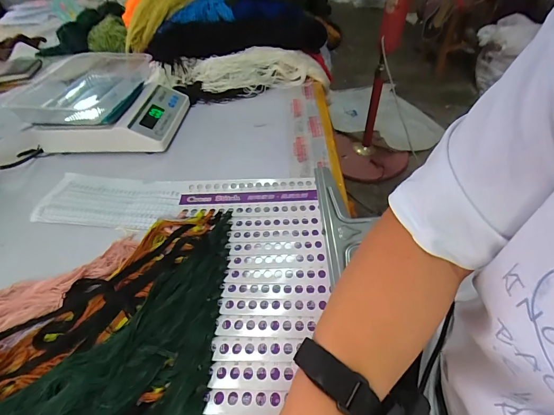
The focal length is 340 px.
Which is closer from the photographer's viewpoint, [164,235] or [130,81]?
[164,235]

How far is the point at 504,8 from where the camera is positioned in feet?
6.628

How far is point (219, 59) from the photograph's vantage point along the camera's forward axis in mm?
782

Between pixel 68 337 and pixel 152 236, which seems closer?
pixel 68 337

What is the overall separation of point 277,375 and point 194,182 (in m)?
0.327

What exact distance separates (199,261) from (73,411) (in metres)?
0.189

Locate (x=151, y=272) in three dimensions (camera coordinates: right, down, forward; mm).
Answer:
(-155, 80, 415)

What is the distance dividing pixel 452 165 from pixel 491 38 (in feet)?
7.232

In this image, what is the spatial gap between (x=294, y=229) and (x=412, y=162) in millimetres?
1381

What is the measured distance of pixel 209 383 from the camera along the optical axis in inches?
13.03

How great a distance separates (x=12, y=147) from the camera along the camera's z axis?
0.716m

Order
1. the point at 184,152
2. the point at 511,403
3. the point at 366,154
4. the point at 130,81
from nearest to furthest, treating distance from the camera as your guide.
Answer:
1. the point at 511,403
2. the point at 184,152
3. the point at 130,81
4. the point at 366,154

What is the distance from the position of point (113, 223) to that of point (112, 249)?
0.071 meters

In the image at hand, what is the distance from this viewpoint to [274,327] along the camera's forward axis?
37.1 cm

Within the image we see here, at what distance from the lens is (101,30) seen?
1001mm

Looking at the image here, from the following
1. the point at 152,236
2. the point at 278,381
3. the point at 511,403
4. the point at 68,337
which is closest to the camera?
the point at 511,403

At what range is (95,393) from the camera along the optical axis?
0.309 meters

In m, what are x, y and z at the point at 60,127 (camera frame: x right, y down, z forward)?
(-0.392, -0.145, 0.610)

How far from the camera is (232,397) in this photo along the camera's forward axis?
0.322 metres

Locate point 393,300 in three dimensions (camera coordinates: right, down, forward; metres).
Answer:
(0.090, 0.071, 0.260)

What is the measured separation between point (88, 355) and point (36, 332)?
0.264ft

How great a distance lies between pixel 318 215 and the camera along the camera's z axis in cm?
49.4

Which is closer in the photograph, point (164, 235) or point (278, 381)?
point (278, 381)
